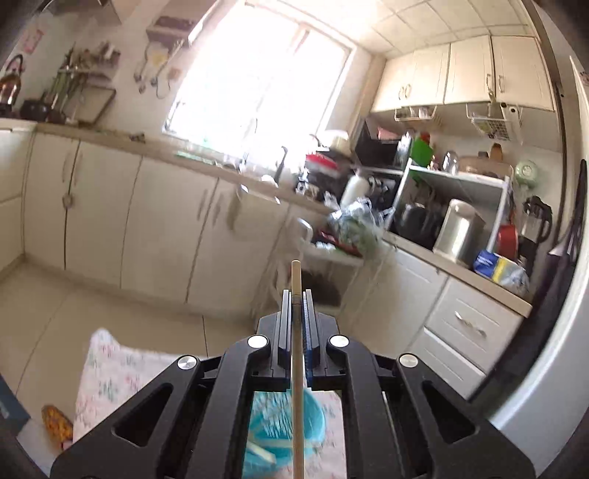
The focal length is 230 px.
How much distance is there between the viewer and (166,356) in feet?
1.102

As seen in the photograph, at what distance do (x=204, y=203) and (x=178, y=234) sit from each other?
0.182m

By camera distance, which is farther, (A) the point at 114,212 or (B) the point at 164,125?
(B) the point at 164,125

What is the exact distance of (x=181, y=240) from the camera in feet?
3.040

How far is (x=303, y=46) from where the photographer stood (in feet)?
4.364

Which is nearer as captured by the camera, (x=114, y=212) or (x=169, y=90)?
(x=114, y=212)

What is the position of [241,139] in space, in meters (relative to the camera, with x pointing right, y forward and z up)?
(-0.323, 1.341, 0.646)

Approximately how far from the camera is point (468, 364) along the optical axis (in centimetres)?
48.4

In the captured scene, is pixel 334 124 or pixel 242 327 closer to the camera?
pixel 242 327

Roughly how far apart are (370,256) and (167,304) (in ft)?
3.373

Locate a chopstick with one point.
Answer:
(296, 272)

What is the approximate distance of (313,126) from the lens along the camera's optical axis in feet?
5.041

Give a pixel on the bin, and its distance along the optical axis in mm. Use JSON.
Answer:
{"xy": [313, 420], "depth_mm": 187}

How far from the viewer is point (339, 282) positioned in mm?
1174

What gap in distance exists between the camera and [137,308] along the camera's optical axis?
90.9 cm

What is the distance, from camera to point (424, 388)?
52 millimetres

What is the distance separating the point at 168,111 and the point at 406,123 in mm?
1586

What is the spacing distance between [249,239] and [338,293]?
0.537 meters

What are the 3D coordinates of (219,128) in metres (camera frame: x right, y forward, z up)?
(-0.457, 1.267, 0.705)
